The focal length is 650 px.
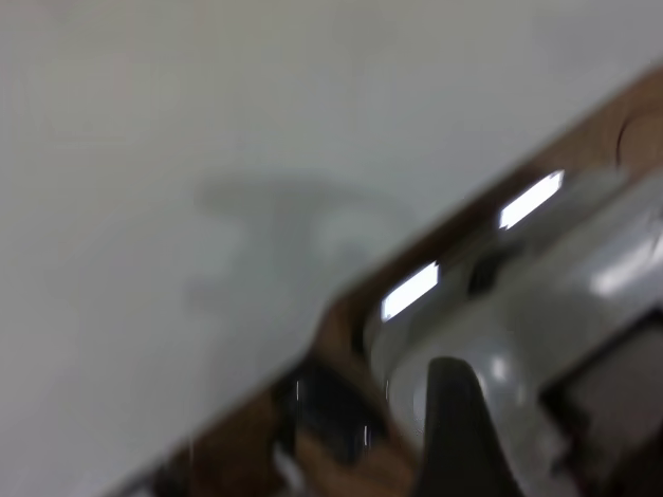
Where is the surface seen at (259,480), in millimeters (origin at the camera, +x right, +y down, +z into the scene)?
(-58, 187, 522)

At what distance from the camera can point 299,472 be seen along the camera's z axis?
523mm

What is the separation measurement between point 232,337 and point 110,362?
94 mm

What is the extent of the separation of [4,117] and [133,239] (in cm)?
12.4

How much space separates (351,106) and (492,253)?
0.161 metres

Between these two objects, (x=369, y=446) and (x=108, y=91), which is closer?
(x=108, y=91)

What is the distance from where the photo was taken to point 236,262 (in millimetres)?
501

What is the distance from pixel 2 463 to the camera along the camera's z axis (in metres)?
0.504

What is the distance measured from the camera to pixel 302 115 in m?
0.493

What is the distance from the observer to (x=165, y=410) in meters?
0.509

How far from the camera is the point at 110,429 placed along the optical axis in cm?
50.8

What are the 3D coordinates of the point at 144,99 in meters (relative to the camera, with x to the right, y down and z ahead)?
(-0.138, -0.109, 0.482)

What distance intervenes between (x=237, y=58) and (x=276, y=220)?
0.123m

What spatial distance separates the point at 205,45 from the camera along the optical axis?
482 millimetres

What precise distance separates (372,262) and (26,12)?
310 mm

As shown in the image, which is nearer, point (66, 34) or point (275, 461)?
point (66, 34)

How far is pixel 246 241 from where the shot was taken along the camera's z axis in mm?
499

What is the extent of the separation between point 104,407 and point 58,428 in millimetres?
38

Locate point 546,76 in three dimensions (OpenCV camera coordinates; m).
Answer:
(0.165, -0.133, 0.504)

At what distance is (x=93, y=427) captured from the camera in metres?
0.506
